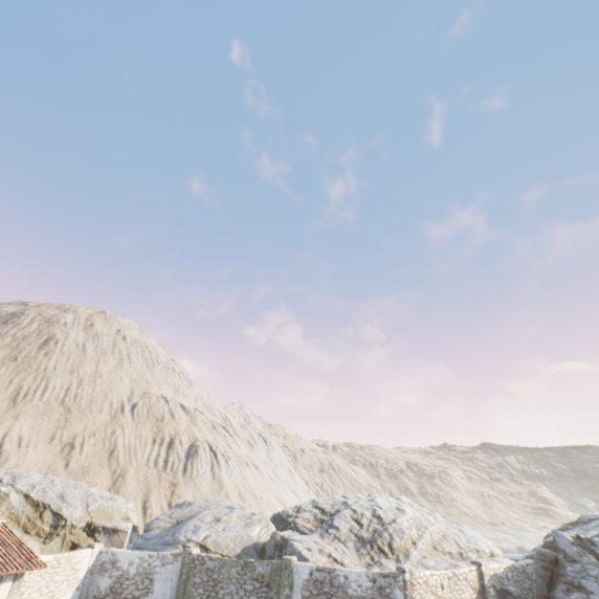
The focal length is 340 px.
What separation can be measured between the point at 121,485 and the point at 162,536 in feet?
73.4

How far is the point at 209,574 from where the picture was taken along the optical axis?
60.4 feet

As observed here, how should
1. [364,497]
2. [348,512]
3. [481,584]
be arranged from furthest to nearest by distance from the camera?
[364,497], [348,512], [481,584]

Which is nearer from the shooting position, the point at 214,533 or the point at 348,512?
the point at 214,533

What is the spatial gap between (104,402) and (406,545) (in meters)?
52.1

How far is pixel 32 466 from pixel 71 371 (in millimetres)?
23556

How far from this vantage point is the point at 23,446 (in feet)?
134

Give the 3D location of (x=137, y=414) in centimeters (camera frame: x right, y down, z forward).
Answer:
(-2717, 1957, 5690)

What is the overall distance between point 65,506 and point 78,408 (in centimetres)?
3470

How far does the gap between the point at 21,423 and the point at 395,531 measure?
157ft

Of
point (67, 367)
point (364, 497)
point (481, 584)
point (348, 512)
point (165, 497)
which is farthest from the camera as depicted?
point (67, 367)

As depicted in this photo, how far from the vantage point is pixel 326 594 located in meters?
16.0

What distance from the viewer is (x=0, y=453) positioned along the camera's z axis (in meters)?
37.8

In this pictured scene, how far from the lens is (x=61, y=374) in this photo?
5748cm

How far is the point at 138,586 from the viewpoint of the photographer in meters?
19.0

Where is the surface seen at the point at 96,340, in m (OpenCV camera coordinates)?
(-43.54, 9.23, 73.39)

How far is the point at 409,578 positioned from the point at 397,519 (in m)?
10.6

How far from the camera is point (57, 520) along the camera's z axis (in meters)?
21.4

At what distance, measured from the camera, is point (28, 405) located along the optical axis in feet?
158

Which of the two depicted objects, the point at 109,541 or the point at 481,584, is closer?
the point at 481,584

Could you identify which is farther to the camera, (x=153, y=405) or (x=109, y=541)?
(x=153, y=405)

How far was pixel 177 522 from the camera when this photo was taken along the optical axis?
25.3 m

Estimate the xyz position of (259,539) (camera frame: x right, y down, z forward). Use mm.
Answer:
(-2649, 16092, 22039)
